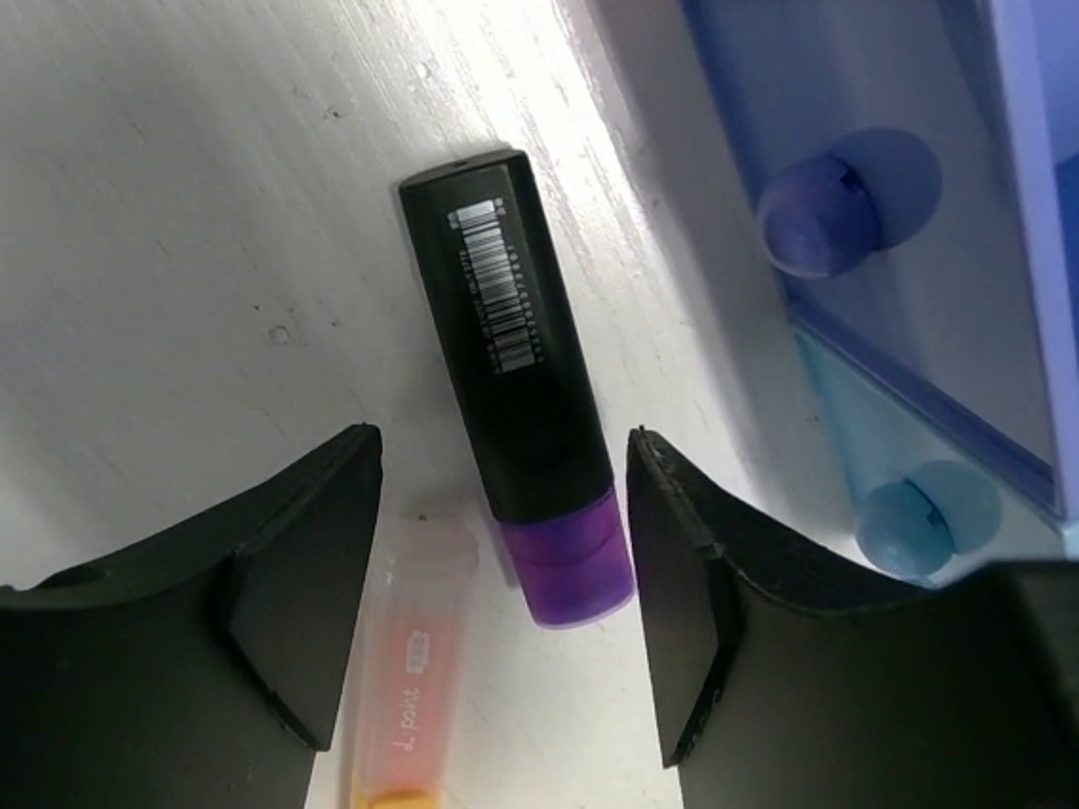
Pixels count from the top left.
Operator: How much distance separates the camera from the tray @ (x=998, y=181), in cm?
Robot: 8.0
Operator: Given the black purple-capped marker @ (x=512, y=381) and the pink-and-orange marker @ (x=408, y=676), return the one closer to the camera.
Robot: black purple-capped marker
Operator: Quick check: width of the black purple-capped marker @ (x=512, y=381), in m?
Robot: 0.025
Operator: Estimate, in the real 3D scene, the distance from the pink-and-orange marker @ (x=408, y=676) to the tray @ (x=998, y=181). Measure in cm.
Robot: 15.4
